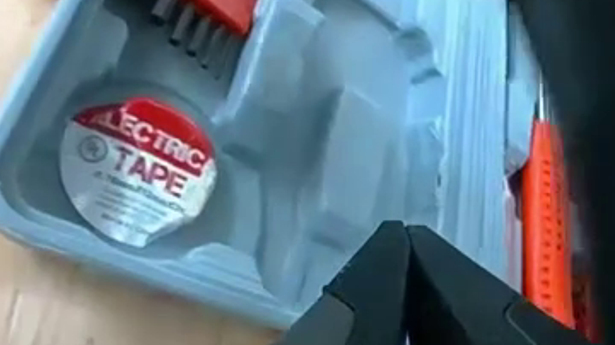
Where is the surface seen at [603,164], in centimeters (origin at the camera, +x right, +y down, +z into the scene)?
(3.6, -0.1, 6.5)

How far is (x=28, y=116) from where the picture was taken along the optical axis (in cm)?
9.8

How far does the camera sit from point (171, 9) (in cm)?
12.4

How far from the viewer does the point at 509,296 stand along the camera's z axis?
73 millimetres

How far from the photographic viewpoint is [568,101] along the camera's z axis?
0.066 metres

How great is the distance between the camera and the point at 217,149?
0.420ft

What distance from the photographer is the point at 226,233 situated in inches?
5.00

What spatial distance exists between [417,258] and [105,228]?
0.058 metres

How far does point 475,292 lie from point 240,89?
0.079 metres

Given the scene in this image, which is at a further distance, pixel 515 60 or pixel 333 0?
pixel 515 60

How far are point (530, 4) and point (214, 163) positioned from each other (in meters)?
0.075

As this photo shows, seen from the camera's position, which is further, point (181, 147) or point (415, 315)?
point (181, 147)

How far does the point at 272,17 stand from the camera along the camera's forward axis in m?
0.141

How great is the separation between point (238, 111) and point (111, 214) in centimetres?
3.8

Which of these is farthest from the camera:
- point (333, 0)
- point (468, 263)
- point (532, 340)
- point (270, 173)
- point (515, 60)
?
point (515, 60)

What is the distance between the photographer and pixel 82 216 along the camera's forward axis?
4.12 inches

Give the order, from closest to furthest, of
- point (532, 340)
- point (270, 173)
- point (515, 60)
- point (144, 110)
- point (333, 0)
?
point (532, 340) < point (144, 110) < point (270, 173) < point (333, 0) < point (515, 60)

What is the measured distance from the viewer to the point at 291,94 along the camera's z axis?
0.145 meters

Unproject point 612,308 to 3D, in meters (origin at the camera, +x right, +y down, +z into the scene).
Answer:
(0.038, 0.017, 0.067)

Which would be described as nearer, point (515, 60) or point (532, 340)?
point (532, 340)

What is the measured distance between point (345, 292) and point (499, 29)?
16.9 cm

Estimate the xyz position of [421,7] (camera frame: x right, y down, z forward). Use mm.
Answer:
(40, -58, 190)

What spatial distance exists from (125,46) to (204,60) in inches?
0.75
